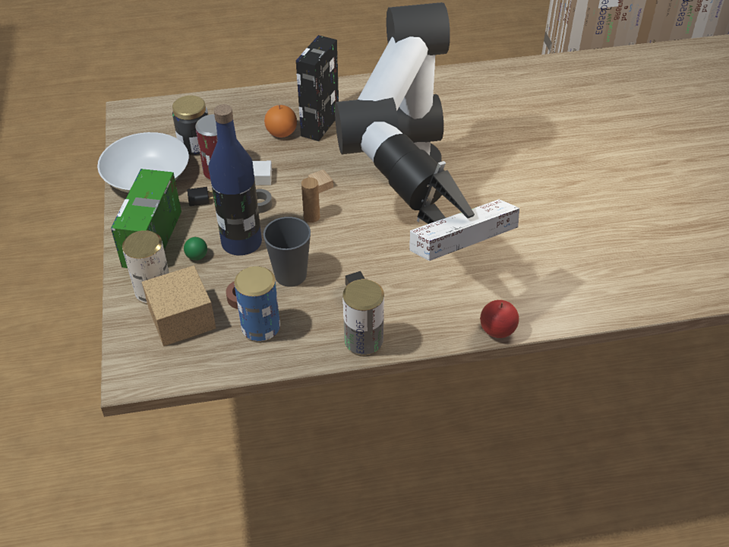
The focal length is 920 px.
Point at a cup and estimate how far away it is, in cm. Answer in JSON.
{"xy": [288, 260], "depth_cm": 157.7}
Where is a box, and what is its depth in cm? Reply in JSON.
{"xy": [317, 86], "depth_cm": 182.8}
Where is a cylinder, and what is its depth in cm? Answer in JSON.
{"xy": [310, 200], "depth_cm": 171.1}
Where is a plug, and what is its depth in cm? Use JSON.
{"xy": [199, 196], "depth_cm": 177.2}
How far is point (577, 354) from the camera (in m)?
2.387
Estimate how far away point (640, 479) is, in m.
2.135
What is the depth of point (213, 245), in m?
1.712
